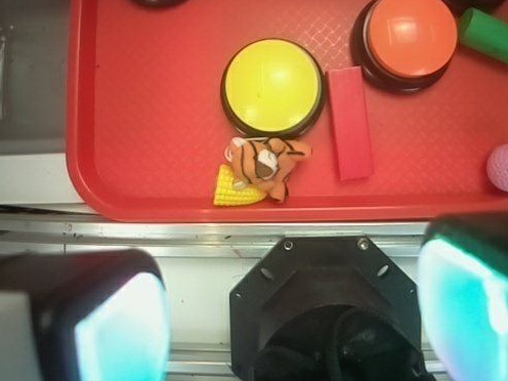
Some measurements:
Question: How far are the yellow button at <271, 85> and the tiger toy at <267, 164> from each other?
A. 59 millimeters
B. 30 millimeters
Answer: A

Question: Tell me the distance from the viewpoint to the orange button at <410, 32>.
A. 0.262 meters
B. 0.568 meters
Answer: A

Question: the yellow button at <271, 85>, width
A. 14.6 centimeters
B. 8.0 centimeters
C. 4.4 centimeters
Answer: B

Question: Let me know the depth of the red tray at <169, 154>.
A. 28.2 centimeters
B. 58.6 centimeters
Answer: A

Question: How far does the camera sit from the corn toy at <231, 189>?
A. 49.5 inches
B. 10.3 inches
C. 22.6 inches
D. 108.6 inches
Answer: B

